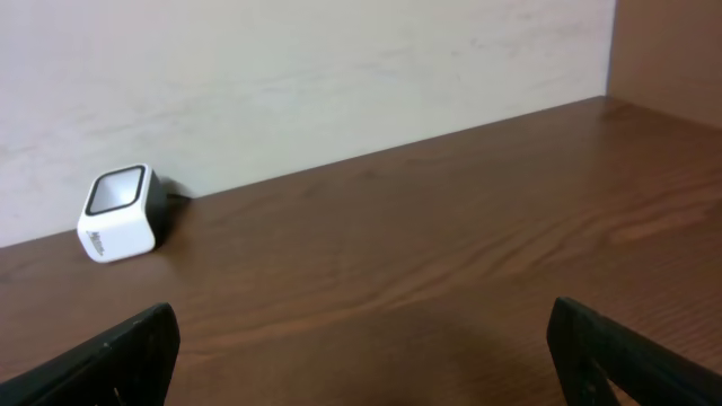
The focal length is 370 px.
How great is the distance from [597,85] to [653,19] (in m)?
0.12

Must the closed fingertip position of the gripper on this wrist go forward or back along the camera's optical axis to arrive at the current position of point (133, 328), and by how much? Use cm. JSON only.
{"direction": "back", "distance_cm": 1.8}

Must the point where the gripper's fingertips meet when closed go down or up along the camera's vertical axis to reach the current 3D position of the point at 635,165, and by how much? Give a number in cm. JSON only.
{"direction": "up", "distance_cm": 7.8}

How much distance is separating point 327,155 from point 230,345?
1.138 ft

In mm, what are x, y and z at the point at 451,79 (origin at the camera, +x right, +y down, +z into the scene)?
(146, -190, 567)

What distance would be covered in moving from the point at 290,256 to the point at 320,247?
0.04m

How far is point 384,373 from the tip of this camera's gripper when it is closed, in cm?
19.7

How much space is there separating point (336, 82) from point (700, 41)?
47.2cm

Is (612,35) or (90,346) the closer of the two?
(90,346)

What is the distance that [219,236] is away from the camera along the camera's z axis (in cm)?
48.1

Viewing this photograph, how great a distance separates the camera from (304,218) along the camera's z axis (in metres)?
0.48

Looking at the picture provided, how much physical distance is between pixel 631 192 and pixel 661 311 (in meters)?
0.17

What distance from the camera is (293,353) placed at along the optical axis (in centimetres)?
29.9

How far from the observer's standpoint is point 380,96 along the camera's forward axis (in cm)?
56.3

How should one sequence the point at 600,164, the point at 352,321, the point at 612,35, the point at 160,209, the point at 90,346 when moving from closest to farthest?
1. the point at 90,346
2. the point at 352,321
3. the point at 600,164
4. the point at 160,209
5. the point at 612,35

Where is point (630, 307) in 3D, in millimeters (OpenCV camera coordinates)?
(205, 80, 273)

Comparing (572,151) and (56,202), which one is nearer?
(572,151)

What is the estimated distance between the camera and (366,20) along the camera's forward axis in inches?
20.08

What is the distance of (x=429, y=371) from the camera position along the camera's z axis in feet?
0.86

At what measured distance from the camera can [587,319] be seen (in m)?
0.08

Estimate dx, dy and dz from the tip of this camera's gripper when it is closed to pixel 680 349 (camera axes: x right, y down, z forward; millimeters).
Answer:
(214, 63, 145)

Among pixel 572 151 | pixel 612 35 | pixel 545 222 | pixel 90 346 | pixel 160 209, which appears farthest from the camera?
pixel 612 35

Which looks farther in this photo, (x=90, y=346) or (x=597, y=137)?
(x=597, y=137)

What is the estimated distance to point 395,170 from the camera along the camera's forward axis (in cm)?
53.7

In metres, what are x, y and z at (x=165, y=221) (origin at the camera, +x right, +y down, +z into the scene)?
(-0.284, 0.030, 0.537)

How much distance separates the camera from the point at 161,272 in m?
0.44

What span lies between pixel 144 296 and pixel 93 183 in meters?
0.27
